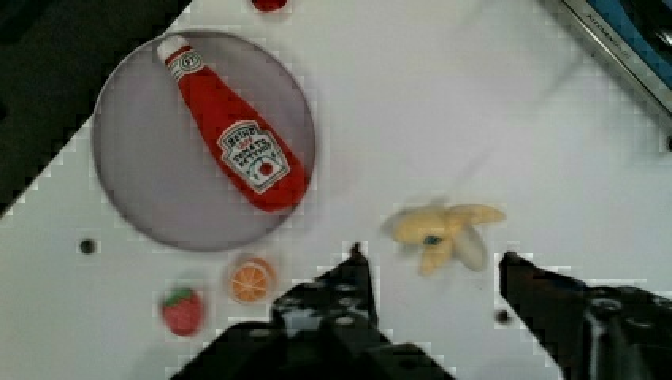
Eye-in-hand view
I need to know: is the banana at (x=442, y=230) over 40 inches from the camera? no
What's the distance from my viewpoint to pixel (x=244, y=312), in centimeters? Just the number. 58
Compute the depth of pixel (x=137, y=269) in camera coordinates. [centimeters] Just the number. 58
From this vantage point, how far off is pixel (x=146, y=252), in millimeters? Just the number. 584
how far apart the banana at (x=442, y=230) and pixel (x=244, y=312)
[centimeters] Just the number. 25
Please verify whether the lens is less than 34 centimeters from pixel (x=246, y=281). no
